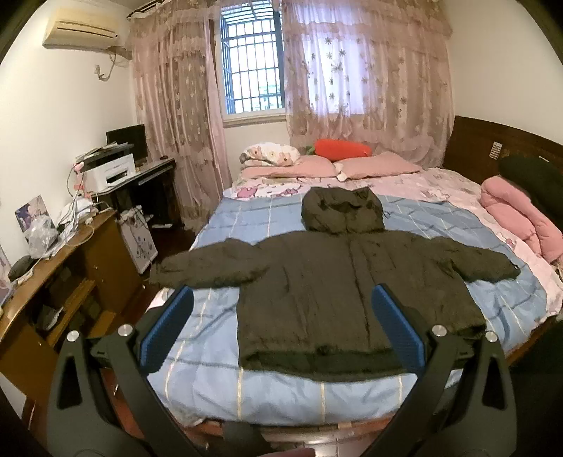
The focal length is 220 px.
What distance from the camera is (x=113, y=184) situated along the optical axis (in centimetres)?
106.0

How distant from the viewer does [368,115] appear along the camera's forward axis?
1.579m

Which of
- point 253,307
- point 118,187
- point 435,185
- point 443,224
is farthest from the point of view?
point 435,185

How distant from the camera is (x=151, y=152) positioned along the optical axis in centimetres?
176.5

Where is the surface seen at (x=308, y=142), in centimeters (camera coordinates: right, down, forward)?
(21.9, -67.5, 170.5)

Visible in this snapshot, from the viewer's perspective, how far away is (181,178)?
1.811 metres

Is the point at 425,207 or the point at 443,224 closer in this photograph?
the point at 443,224

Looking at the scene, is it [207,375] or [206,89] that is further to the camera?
[206,89]

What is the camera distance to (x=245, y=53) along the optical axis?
6.365 feet

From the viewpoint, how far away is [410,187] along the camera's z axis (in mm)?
1185

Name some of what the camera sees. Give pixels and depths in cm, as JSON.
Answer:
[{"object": "blue plaid sheet", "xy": [246, 218], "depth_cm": 97.5}, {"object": "bed", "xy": [225, 383], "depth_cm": 32.0}, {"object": "orange carrot-shaped cushion", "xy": [343, 149], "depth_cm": 161.9}]

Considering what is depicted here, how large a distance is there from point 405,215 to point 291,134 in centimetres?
118.8

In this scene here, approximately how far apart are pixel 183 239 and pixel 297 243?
58.13 inches

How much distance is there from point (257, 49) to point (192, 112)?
127.0cm

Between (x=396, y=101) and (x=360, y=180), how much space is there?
3.108 feet

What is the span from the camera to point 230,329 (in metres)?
0.440

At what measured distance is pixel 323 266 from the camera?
0.593m

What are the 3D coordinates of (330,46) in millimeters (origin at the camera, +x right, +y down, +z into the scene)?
(389, -1447, 1289)
